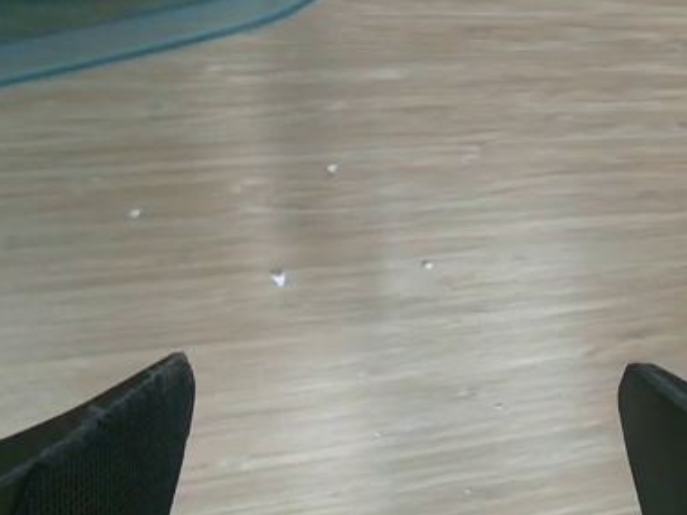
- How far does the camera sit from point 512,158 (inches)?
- 12.6 in or so.
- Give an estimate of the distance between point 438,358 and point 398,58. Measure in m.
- 0.134 m
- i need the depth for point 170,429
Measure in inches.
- Its depth is about 5.5 in.
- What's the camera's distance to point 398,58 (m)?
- Roughly 0.309 m from the viewpoint.
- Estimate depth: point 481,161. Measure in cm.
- Point 481,161 sits about 31.8 cm away.
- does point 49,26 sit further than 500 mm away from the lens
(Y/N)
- N
